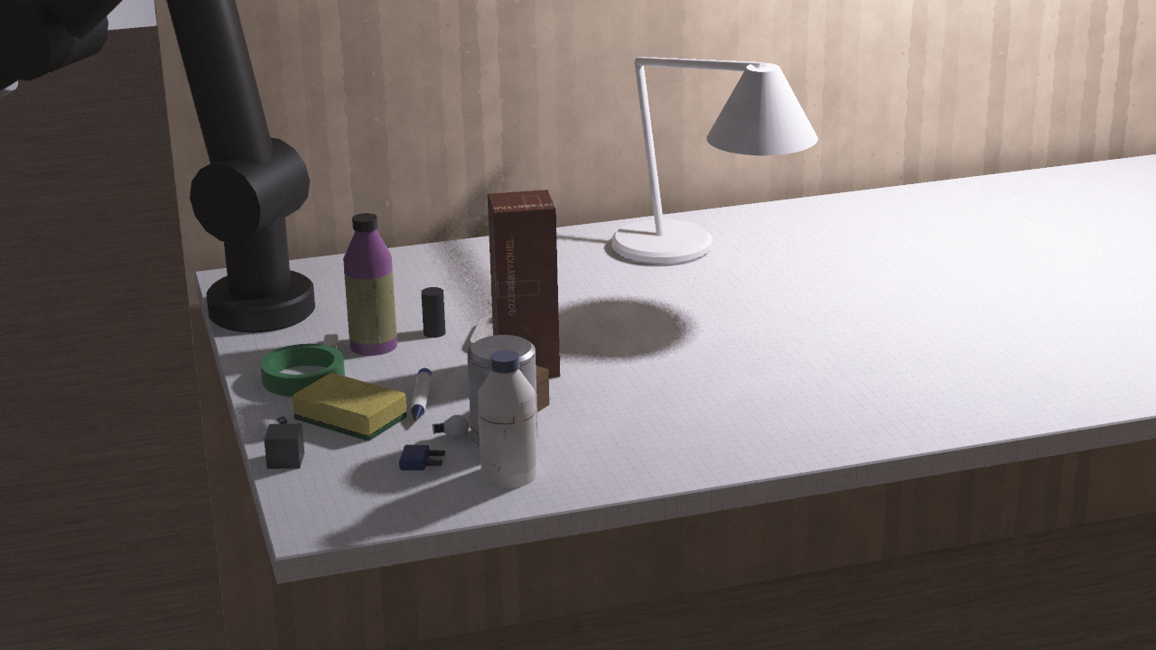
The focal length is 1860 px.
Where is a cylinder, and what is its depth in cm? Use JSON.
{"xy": [433, 311], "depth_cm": 230.0}
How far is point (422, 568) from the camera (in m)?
2.846
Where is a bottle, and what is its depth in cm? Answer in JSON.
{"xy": [507, 424], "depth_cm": 192.7}
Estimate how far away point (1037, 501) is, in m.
3.137
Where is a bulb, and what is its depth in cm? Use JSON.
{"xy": [452, 426], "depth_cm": 205.0}
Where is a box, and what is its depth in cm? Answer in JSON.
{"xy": [526, 272], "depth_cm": 214.2}
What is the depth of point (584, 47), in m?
2.594
